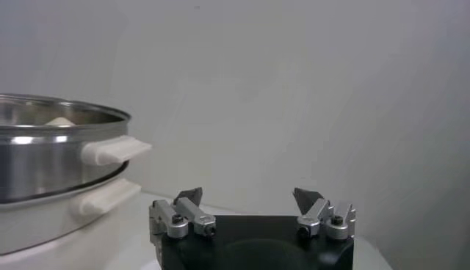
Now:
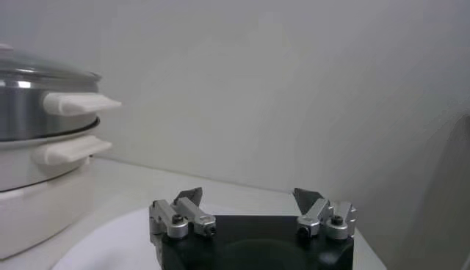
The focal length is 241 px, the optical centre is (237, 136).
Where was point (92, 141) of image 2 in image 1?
[123, 186]
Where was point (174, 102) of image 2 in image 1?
[198, 131]
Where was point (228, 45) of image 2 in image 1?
[252, 74]
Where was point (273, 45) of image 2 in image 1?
[298, 73]
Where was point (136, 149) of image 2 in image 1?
[160, 178]
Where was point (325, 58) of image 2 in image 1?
[353, 85]
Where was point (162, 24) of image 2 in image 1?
[186, 55]
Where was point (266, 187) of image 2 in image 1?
hidden
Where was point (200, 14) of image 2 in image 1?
[224, 44]
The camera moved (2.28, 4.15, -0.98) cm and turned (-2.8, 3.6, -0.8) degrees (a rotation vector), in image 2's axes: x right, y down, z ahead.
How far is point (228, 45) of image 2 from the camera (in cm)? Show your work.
Match in image 1: (252, 74)
Lens distortion: small
With the camera's turn undone = (252, 74) rotated by (2.8, -3.6, 0.8) degrees = (238, 62)
Shift in y = 62 - 45 = 17 px
Pixels from centre = 62 - 136 = -74 px
Depth = (focal length · move down - pixels from centre · move ahead) / shift = (241 · 4.15 - (-74) · (-0.98)) / 17 = (1000.15 - 72.52) / 17 = 927.63 / 17 = 54.6 cm
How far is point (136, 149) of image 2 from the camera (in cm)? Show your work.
Match in image 1: (160, 178)
Lens distortion: small
With the camera's turn undone = (160, 178) rotated by (2.8, -3.6, 0.8) degrees = (143, 166)
Shift in y = 166 - 149 = 17 px
Pixels from centre = 166 - 136 = 30 px
Depth = (focal length · move down - pixels from centre · move ahead) / shift = (241 · 4.15 - 30 · (-0.98)) / 17 = (1000.15 - (-29.4)) / 17 = 1029.55 / 17 = 60.6 cm
